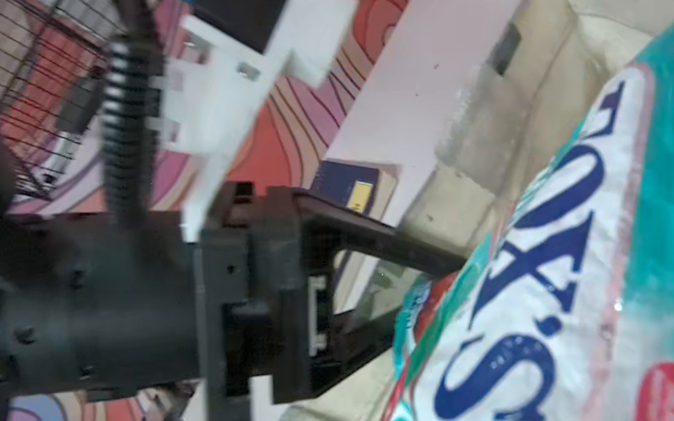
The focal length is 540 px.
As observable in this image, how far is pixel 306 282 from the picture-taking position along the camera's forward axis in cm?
16.7

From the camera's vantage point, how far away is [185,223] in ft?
0.583

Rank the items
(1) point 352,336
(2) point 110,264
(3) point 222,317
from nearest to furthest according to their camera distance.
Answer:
(3) point 222,317 < (2) point 110,264 < (1) point 352,336

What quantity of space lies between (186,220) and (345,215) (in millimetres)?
52

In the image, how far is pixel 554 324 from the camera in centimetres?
7.0

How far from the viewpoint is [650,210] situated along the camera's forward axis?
0.238 ft

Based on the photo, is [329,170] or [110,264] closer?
[110,264]

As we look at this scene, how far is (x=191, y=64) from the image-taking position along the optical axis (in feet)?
0.613

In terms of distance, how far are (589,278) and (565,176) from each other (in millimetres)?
21

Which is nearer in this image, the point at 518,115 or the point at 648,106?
the point at 648,106

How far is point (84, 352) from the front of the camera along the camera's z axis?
179 millimetres

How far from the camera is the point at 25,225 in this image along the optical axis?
0.187 m

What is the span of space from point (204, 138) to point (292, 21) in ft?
0.151

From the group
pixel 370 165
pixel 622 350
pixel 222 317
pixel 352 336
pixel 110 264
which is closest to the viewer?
pixel 622 350

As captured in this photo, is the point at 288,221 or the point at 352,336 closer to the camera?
the point at 288,221

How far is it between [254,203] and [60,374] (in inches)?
2.99

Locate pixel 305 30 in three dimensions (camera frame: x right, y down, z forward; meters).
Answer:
(-0.009, -0.054, 0.180)

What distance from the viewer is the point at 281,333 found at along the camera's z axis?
0.186 m

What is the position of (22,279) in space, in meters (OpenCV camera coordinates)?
(-0.090, 0.019, 0.176)

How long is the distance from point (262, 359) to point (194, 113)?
0.262 feet

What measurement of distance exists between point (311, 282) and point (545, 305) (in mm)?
121

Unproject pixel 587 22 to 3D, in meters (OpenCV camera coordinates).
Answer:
(0.100, -0.070, 0.202)

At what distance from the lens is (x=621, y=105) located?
3.39 inches
